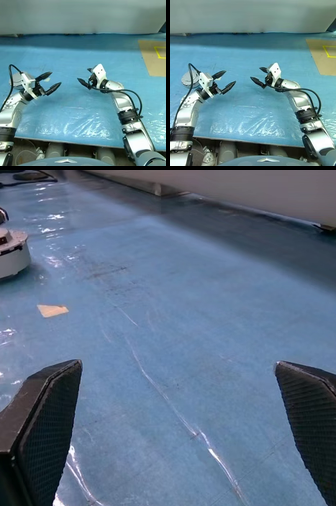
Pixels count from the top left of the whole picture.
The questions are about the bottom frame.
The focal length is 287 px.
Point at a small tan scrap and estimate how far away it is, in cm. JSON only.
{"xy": [53, 309], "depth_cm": 30.9}
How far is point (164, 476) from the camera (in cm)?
16.4
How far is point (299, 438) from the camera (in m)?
0.089
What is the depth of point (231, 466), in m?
0.168
